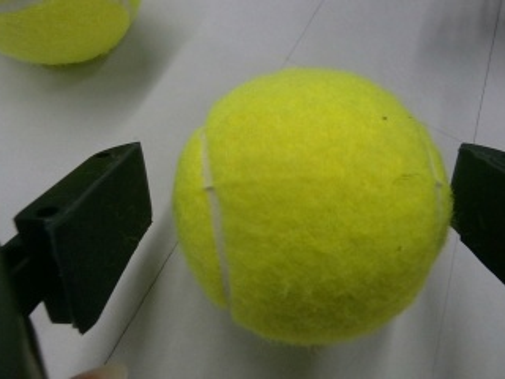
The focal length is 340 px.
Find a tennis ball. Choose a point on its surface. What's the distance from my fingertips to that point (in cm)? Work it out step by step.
Where the fingertips would meet: pixel (291, 174), depth ~ 10.8 cm
Tennis ball: pixel (311, 199), depth ~ 5.7 cm
Forward = object depth - fingertip depth = 5.7 - 10.8 = -5.1 cm
Right of the fingertips ~ 0.1 cm
Down from the fingertips ~ 0.6 cm
Total distance = sqrt(forward**2 + right**2 + down**2) = sqrt((-5.1)**2 + 0.1**2 + 0.6**2) = 5.1 cm
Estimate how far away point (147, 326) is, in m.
0.100
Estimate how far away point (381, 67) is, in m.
0.165
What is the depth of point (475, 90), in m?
0.170
